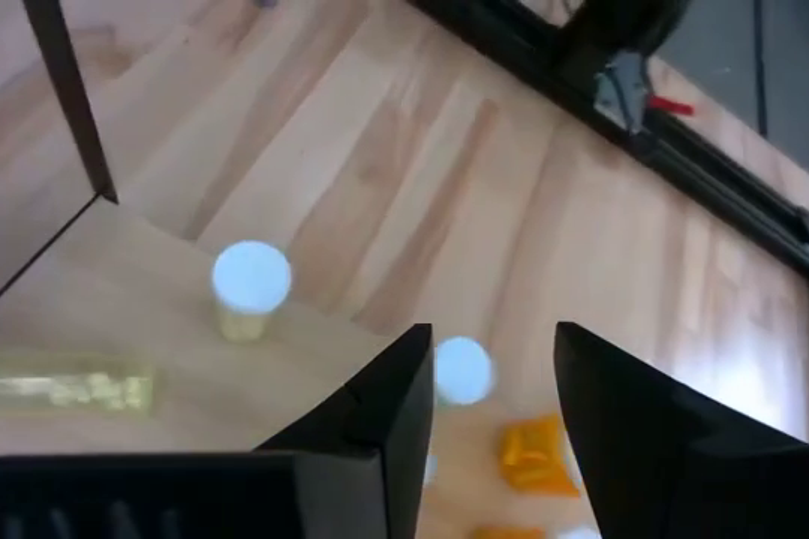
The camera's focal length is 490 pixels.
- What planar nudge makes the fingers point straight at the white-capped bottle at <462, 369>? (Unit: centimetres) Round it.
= left: 1 and down: 5
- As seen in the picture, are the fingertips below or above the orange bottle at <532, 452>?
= above
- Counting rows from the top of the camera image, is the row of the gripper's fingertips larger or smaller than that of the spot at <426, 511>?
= smaller
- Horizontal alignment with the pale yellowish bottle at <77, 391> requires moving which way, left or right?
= left
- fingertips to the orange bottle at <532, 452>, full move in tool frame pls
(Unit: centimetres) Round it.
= right: 3, down: 11 and forward: 10
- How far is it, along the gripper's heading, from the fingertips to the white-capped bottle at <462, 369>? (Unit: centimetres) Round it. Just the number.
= 7
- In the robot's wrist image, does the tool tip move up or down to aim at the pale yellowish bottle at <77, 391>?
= down
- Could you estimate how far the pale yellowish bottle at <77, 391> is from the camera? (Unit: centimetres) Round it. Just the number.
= 19
